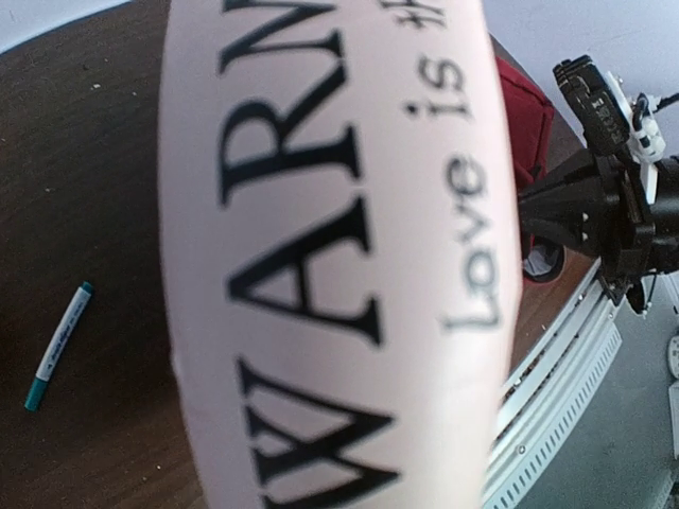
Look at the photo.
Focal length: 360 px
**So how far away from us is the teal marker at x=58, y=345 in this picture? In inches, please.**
8.8

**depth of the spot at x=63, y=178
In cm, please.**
27.0

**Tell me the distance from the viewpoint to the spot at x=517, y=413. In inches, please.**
13.6

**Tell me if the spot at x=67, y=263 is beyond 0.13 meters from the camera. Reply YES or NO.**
YES

